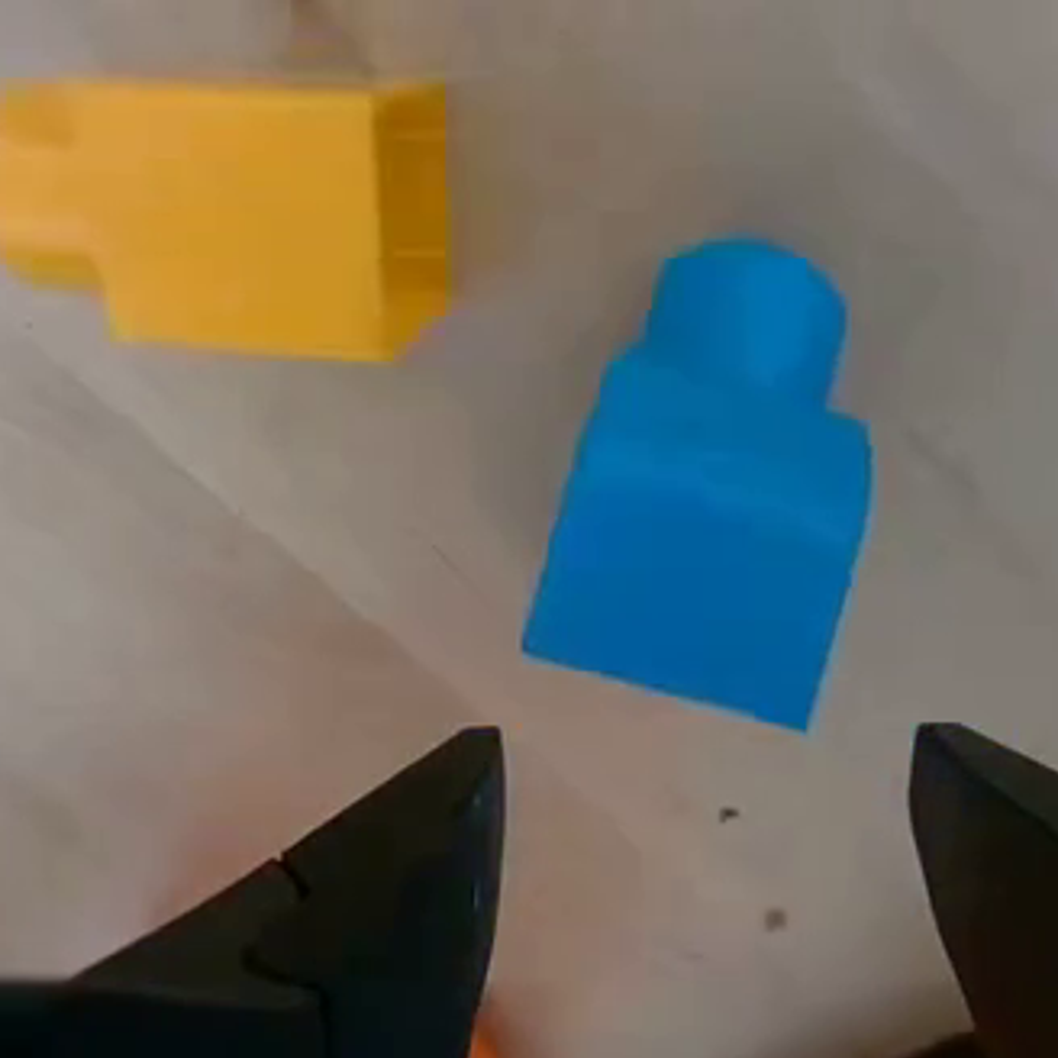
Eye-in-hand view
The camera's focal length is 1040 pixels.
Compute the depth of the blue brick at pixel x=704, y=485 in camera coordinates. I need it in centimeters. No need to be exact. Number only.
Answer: 11
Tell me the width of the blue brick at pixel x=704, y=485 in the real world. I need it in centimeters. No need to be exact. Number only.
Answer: 3
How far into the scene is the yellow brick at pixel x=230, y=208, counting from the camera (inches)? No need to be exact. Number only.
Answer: 5
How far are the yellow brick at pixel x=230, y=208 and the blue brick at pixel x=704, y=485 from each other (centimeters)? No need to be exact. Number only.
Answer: 7
